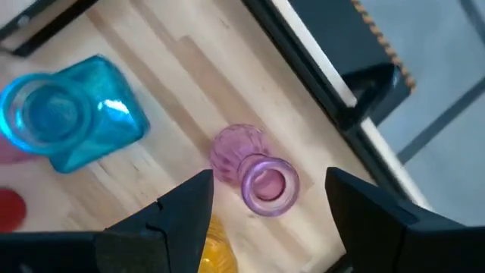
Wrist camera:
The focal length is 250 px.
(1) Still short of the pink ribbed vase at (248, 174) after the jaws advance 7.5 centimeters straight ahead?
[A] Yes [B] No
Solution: [B] No
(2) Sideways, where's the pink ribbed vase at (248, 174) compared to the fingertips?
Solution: Left 0.010 meters.
